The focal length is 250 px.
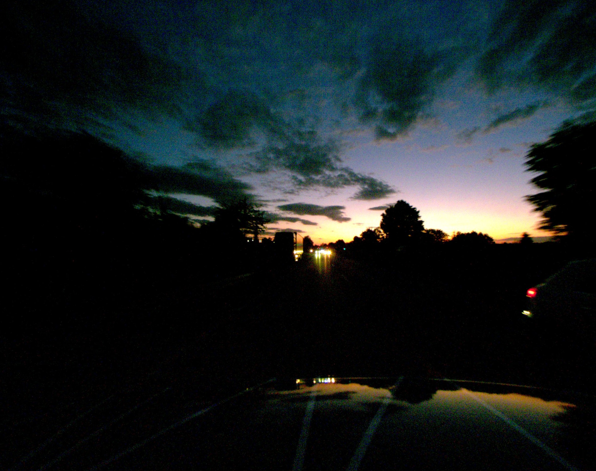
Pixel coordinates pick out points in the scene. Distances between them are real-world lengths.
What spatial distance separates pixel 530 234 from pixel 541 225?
16.2 m

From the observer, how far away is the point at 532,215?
20662mm

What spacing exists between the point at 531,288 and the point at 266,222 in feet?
137

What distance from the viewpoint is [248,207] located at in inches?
1702

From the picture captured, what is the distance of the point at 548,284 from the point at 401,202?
6155 centimetres

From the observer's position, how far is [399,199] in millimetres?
59725

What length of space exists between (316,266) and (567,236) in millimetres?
21450

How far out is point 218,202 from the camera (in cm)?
4094

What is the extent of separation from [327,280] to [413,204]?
55.5 m

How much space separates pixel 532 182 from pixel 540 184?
795 mm

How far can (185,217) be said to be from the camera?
28.5 metres

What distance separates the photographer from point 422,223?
2411 inches

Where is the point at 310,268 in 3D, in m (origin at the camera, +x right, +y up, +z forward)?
(1.11, -2.90, 21.31)

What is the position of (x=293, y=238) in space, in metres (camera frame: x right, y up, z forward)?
(-0.57, -0.44, 30.06)

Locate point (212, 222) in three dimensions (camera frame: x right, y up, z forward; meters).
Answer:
(-13.36, 1.95, 40.64)

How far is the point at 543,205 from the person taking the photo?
19.8m

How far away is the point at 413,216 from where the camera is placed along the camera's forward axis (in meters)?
57.2

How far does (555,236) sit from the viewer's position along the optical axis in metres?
20.0
